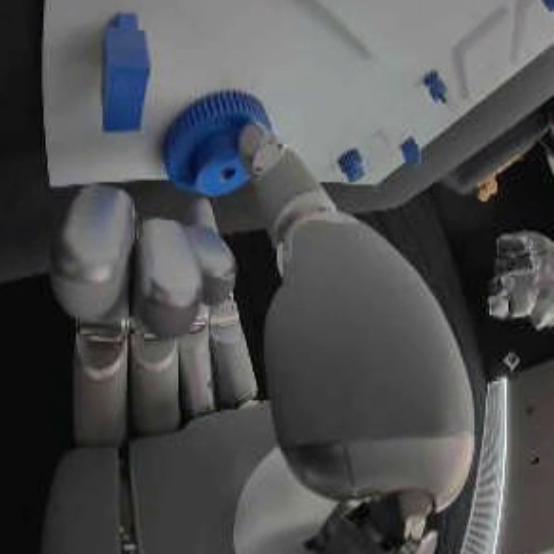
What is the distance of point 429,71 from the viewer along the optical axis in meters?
0.15

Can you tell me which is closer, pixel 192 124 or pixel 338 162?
pixel 192 124

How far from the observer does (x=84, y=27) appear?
0.163 feet

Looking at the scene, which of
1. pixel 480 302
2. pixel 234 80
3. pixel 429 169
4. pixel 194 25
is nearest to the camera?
pixel 194 25

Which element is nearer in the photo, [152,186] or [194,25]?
[194,25]

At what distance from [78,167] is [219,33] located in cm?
8.6

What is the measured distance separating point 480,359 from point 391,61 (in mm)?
3209

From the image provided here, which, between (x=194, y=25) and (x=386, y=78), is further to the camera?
(x=386, y=78)

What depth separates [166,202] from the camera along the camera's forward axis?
0.558ft

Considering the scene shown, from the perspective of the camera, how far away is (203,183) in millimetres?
123

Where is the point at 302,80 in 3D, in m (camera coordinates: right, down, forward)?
(0.015, -0.082, 0.118)

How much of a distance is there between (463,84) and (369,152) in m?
0.11

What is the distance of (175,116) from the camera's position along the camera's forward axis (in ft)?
0.34

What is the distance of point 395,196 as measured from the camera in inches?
21.91

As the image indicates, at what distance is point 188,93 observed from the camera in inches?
3.79

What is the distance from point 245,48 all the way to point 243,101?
0.073 ft

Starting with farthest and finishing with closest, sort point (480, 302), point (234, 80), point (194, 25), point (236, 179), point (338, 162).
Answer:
point (480, 302) > point (338, 162) > point (236, 179) > point (234, 80) > point (194, 25)

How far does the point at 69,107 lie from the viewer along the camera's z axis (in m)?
0.07

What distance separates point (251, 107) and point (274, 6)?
0.04 meters

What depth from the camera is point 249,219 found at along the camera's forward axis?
278 millimetres

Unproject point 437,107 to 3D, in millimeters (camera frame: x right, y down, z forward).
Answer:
(162, -132, 204)

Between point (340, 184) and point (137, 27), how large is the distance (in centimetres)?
28.4

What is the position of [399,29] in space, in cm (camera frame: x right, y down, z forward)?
(6.7, -10.3, 10.2)
